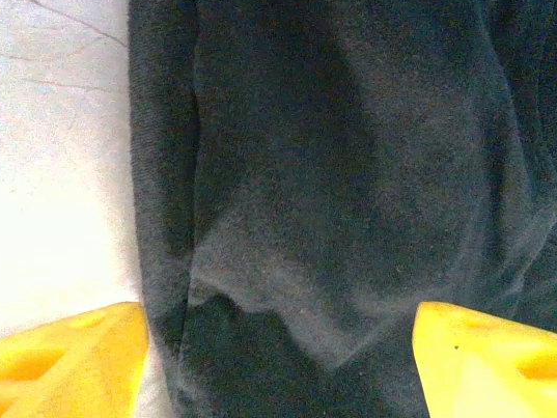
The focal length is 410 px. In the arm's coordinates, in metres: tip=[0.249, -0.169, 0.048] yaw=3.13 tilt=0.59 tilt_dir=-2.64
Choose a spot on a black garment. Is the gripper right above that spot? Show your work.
Black garment: pixel (369, 127)
Spot straight below the gripper: (251, 297)
Error right in the picture: about 0.032 m
Error up in the picture: about 0.042 m
Picture right, in the arm's axes = (cos(yaw), sin(yaw)) = (cos(3.13), sin(3.13)) = (-1.000, 0.012)
Picture up, in the arm's axes = (-sin(yaw), cos(yaw)) = (-0.012, -1.000)
Move = error right * picture right + error up * picture up = 0.032 * (-1.000, 0.012) + 0.042 * (-0.012, -1.000) = (-0.033, -0.042) m
New position = tip + move = (0.249, -0.169) + (-0.033, -0.042) = (0.216, -0.211) m
Distance to move = sqrt((-0.033)^2 + (-0.042)^2) = 0.053 m
Lined up (within 0.02 m)? 0.053 >= 0.02, so no
